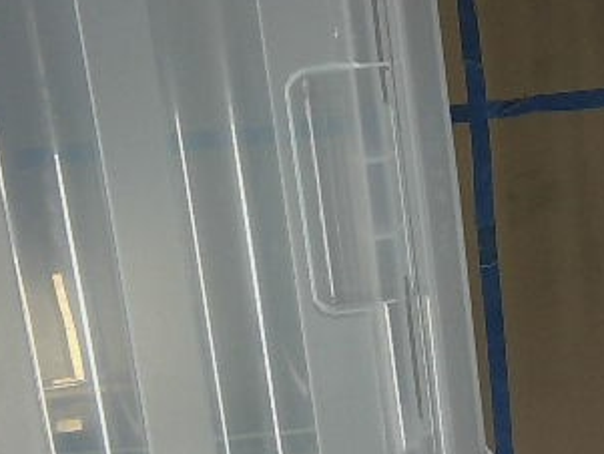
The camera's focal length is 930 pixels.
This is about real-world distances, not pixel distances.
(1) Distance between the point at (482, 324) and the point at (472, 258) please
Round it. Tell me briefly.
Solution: Close to 4 cm.
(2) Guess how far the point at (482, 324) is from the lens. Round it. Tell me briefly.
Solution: 51 cm, roughly.
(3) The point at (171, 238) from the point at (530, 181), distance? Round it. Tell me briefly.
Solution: Roughly 19 cm in a straight line.
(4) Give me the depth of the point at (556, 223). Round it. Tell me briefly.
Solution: 49 cm.
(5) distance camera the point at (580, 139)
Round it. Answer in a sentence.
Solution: The camera is 48 cm from the point at (580, 139).
